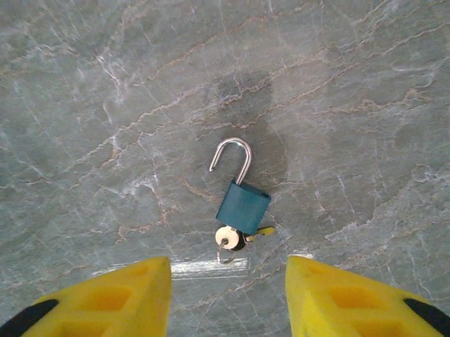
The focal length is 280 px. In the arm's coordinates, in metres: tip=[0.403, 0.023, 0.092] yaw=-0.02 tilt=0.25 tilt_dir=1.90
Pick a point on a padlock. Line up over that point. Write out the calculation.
Padlock: at (244, 205)
Where the gripper would land: (238, 204)
Offset right in the image ≈ 0.003 m
Offset up in the image ≈ 0.000 m
Image right, in the arm's axes = (cos(yaw), sin(yaw)) = (cos(-0.02), sin(-0.02)) = (1.000, -0.020)
Image up, in the arm's axes = (-sin(yaw), cos(yaw)) = (0.020, 1.000)
Move = offset right × image right + offset up × image up = 0.003 × (1.000, -0.020) + 0.000 × (0.020, 1.000) = (0.003, 0.000) m
New position = tip + move = (0.403, 0.023) + (0.003, 0.000) = (0.406, 0.023) m
Distance to move = √(0.003² + 0.000²) = 0.003 m
Lined up to begin with (within 0.02 m)? 0.003 < 0.02, so yes
